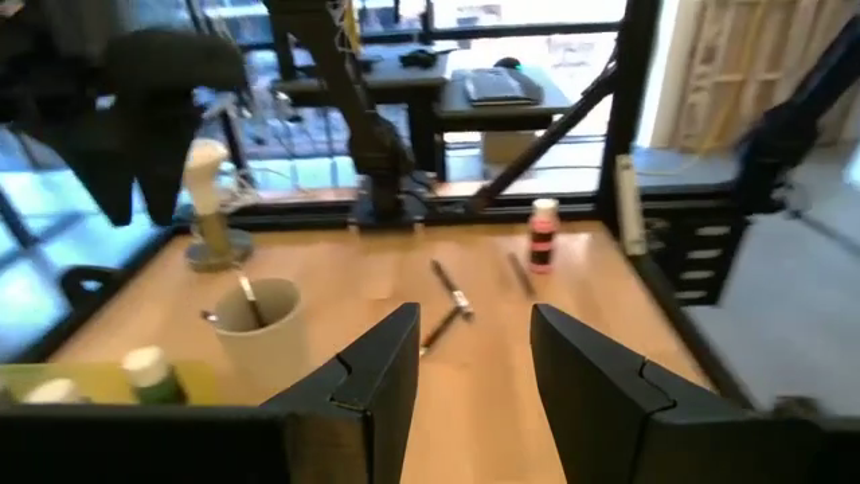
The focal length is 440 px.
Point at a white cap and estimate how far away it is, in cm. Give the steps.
Position in the image: (144, 362)
Endpoints: (137, 348), (155, 384)
Size in the image = √((155 − 137)² + (384 − 348)²) = 40 px
Real size ≈ 3.3 cm
Depth = focal length × real size ÷ size in the image = 440 × 3.3 ÷ 40 = 36.3 cm
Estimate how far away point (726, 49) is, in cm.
299.7
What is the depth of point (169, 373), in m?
0.362
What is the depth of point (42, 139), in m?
0.248
